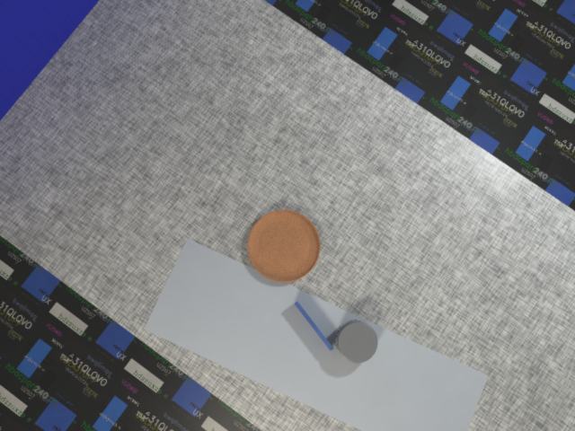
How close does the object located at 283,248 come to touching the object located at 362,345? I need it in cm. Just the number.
12.8
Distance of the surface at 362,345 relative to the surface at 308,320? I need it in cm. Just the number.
12.0
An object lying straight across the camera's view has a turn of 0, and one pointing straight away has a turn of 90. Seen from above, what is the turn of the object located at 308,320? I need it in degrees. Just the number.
52
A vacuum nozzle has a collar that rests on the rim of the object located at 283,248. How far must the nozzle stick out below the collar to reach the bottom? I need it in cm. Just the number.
0.8
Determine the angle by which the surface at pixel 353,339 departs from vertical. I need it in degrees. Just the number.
90
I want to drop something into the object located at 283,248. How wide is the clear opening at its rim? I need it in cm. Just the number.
15.0
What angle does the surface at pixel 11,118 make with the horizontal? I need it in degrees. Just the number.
1
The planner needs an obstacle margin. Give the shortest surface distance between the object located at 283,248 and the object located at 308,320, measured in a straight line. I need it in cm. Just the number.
4.2
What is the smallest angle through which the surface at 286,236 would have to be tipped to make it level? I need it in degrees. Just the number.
0
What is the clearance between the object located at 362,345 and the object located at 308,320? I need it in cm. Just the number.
0.7
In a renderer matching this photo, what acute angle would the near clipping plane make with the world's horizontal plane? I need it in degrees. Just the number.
8
